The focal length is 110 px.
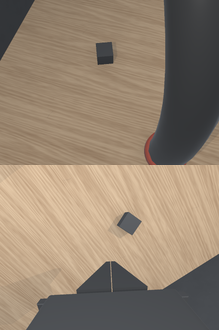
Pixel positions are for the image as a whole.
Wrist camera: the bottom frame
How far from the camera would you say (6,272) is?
313mm

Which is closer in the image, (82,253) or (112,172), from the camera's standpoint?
(112,172)

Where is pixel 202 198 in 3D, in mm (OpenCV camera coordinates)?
(254, -133, 305)

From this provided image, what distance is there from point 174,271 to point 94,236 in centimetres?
27.6

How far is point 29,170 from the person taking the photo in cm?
25.4

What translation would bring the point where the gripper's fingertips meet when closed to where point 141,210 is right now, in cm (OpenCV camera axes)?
(8.3, -11.9, 13.8)

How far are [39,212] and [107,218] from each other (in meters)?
0.17

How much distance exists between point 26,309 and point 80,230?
30.4 cm

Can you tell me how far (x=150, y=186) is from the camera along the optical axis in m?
0.28

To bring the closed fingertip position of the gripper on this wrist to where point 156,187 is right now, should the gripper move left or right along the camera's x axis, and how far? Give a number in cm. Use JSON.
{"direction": "right", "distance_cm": 12.1}

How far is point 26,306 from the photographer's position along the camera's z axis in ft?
1.14

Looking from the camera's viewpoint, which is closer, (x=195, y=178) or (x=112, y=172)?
(x=112, y=172)

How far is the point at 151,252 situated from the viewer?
13.21 inches

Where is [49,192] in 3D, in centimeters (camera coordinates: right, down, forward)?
(-14.5, -13.2, 26.9)

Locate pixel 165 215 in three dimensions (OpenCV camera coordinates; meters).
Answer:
(0.156, -0.087, 0.309)

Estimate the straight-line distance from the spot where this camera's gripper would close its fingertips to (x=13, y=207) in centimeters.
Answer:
28.3

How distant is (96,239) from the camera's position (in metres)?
0.31

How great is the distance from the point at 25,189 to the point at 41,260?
18.0 centimetres

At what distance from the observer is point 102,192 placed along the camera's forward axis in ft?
0.92

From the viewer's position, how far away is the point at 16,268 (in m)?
0.31

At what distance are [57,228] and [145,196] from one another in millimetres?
244

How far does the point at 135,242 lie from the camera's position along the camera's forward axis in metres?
0.32

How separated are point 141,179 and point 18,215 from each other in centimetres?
31.9
